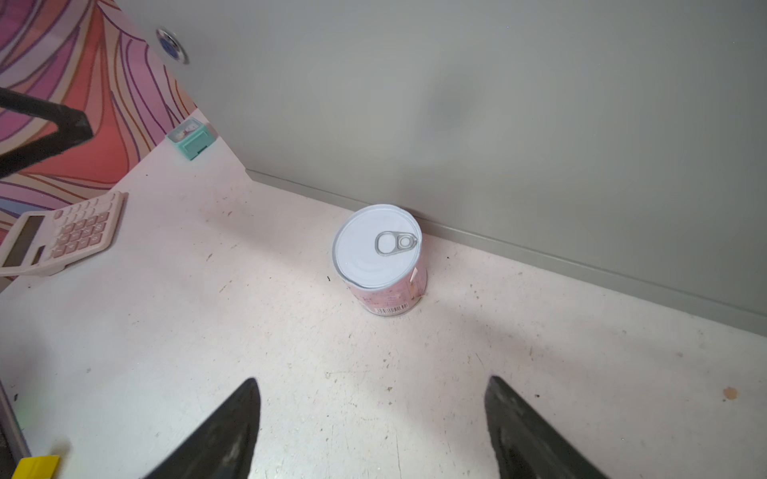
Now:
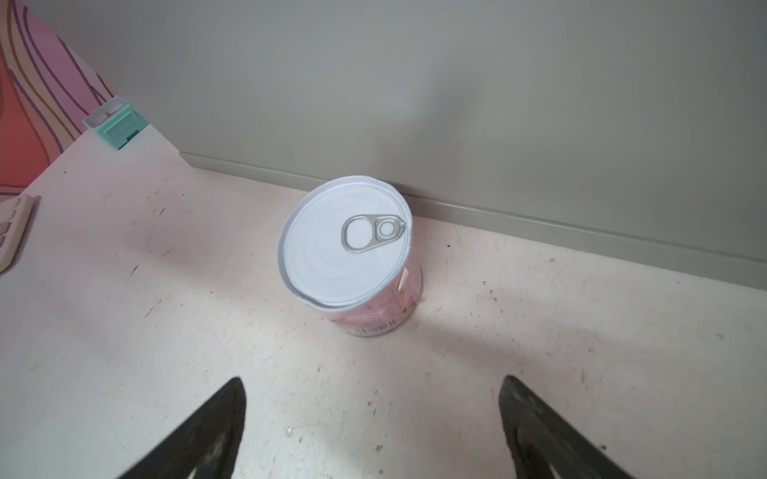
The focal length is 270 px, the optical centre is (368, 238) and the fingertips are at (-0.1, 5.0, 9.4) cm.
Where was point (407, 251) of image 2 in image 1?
[417, 256]
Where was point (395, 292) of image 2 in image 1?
[408, 283]
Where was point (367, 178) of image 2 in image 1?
[392, 206]
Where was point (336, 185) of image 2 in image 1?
[371, 209]
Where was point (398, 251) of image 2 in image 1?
[412, 256]
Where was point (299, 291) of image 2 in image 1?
[344, 275]
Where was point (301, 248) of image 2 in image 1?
[347, 249]
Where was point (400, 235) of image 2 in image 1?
[414, 246]
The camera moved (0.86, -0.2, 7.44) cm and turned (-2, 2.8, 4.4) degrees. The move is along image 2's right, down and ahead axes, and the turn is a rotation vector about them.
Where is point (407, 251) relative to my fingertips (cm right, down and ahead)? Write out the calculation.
Match in image 1: (417, 256)
Lens distortion: small
Without the rotation = (417, 256) rotated by (2, -2.8, -4.4) degrees = (404, 243)
Disparity in y = 243 - 251 = -8 px, too small to triangulate
Depth ~ 12.9 cm
Right of the camera = (x - centre x) * depth / focal length = (407 - 368) * 12.9 / 270 = 1.9 cm
Down from the camera = (y - centre y) * depth / focal length = (251 - 238) * 12.9 / 270 = 0.6 cm
Offset = (right, down, depth) - fingertips = (1.9, 0.6, 12.9) - (-0.1, 5.0, 9.4) = (2.0, -4.4, 3.5) cm
Would closing now pinch that exact spot? no
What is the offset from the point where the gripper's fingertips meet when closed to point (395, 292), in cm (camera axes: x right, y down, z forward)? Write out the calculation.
Match in image 1: (408, 283)
Lens distortion: small
Without the rotation = (408, 283) rotated by (2, -2.8, -4.4) degrees = (397, 270)
Disparity in y = 270 - 292 = -22 px
Pixels from centre = 270 - 238 = 32 px
Depth = (focal length * move down - pixels from centre * move ahead) / disparity = (270 * (-0.2) - 32 * 7.44) / (-22) = (-54 - 238.08) / (-22) = -292.08 / (-22) = 13.3 cm
Right of the camera ~ 1.4 cm
Down from the camera ~ 2.5 cm
Offset = (right, down, depth) - fingertips = (1.4, 2.5, 13.3) - (-0.1, 5.0, 9.4) = (1.5, -2.5, 3.9) cm
Would closing now pinch that exact spot? no
